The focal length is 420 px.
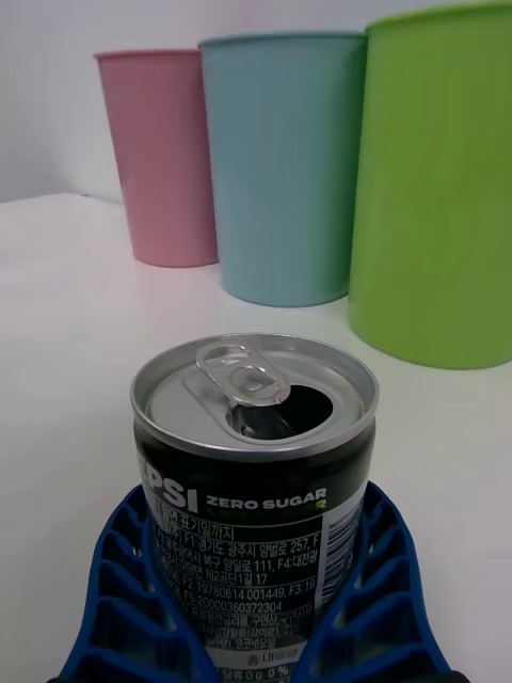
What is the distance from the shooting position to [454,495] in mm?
220

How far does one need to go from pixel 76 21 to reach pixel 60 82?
12.4cm

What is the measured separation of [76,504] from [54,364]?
151mm

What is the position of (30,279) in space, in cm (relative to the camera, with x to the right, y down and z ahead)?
(-26.4, -7.9, 49.8)

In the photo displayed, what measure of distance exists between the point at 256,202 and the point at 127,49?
0.450 metres

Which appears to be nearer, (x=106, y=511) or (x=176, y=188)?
(x=106, y=511)

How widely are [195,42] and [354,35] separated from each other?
329 mm

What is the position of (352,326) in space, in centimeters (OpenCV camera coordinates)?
(9.0, -1.7, 37.3)

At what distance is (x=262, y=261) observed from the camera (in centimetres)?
39.9

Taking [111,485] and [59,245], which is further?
[59,245]

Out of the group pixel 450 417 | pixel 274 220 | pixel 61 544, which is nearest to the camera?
pixel 61 544

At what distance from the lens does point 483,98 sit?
231 mm

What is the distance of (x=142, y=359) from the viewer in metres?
0.341

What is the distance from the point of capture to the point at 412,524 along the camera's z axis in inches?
8.10

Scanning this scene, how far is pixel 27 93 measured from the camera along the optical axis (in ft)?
2.799

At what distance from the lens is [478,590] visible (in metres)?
0.178

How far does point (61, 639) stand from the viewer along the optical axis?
6.47 inches

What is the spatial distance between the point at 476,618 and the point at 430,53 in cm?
28.4

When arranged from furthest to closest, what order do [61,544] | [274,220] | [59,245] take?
[59,245], [274,220], [61,544]

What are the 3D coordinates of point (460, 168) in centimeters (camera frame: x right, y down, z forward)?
(12.7, -10.8, 25.3)

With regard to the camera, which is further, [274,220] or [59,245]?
[59,245]

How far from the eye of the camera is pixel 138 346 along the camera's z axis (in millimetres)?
358

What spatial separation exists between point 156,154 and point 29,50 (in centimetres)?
58.3
